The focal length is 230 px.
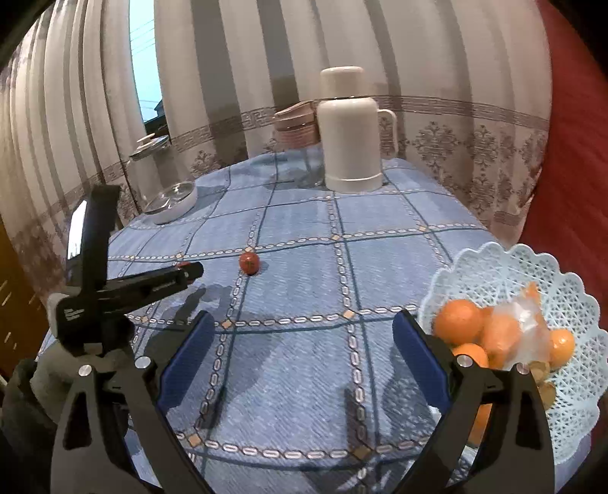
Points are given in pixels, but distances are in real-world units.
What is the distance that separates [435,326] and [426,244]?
0.162 meters

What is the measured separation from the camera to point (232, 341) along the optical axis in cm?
21.1

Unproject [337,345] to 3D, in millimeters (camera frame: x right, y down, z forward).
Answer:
(32, 85, 190)

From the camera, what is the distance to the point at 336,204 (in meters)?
0.389

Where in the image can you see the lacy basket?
(532,274)

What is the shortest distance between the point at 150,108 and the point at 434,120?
0.977 meters

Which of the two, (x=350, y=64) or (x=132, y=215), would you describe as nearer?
(x=350, y=64)

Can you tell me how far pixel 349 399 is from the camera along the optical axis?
0.149 metres

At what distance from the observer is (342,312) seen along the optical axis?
0.219 m

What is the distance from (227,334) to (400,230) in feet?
0.850

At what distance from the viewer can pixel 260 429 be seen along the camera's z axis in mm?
135

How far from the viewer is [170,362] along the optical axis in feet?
0.223

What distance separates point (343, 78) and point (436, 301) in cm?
37.7

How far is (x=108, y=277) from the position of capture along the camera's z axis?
12.75 inches

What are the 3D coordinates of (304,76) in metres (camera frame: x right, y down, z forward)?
(0.008, -0.434, 0.472)

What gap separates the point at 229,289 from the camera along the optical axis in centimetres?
27.3

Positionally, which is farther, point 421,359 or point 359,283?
point 359,283

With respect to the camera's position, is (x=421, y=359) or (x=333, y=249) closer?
(x=421, y=359)
